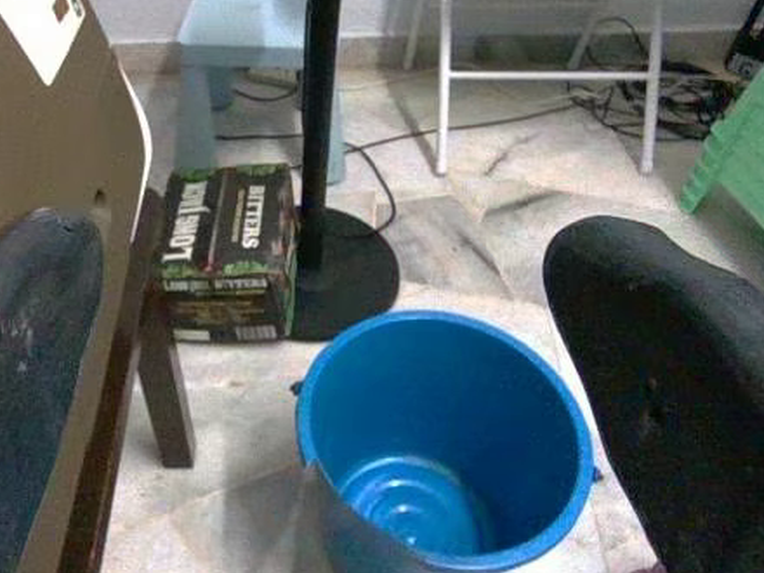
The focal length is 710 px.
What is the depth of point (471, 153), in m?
1.35
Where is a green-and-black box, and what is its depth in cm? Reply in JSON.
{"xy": [226, 268], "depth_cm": 91.6}
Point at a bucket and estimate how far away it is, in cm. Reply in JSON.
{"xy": [445, 441], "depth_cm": 84.4}
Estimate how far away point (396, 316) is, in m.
0.76
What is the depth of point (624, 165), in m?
1.32
